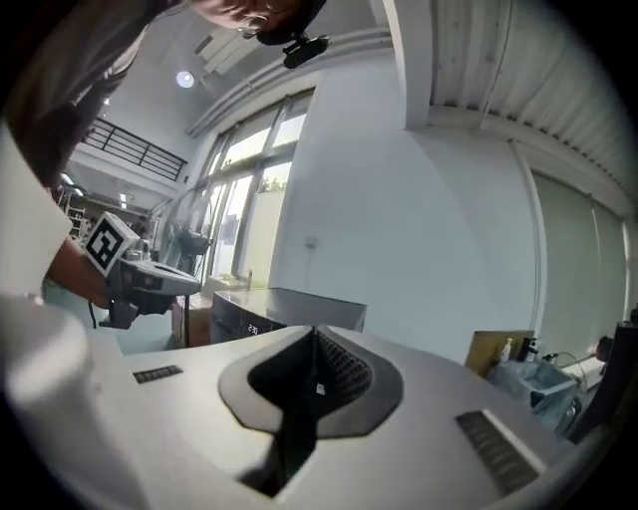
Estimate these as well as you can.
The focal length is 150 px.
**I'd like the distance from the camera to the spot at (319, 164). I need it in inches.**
I'd say 54.1 in.

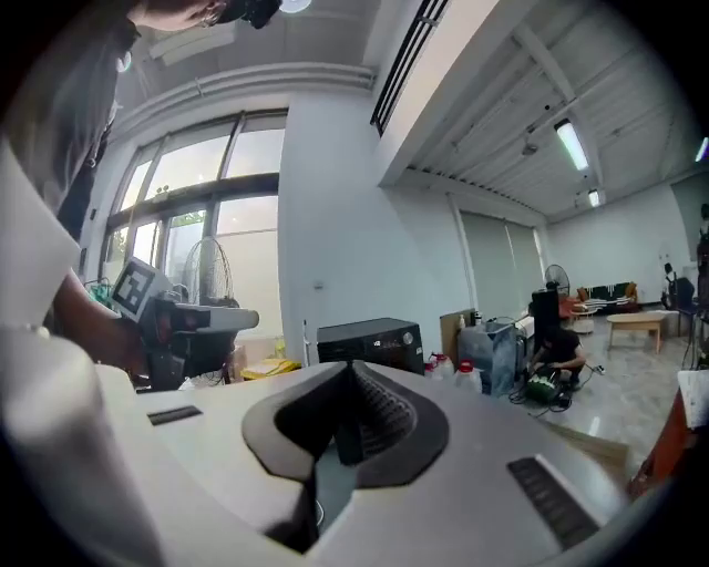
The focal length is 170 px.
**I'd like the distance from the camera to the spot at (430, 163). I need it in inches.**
I'd say 72.0 in.

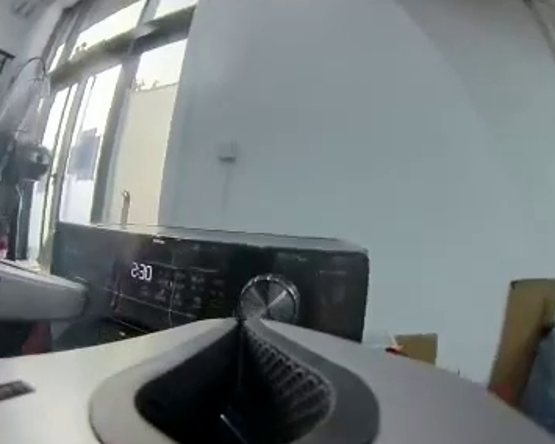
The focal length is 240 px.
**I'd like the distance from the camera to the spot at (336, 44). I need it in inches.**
I'd say 40.1 in.

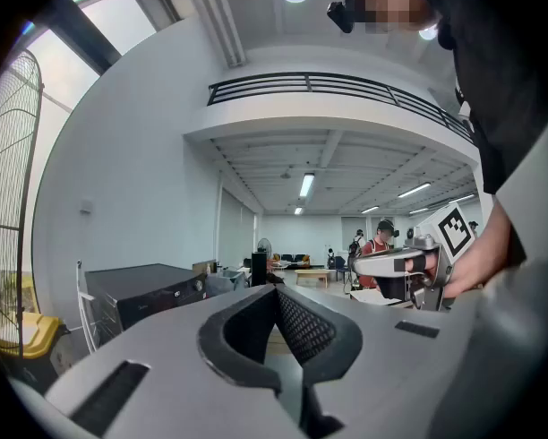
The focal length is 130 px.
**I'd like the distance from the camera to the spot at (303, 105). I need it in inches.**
I'd say 49.8 in.

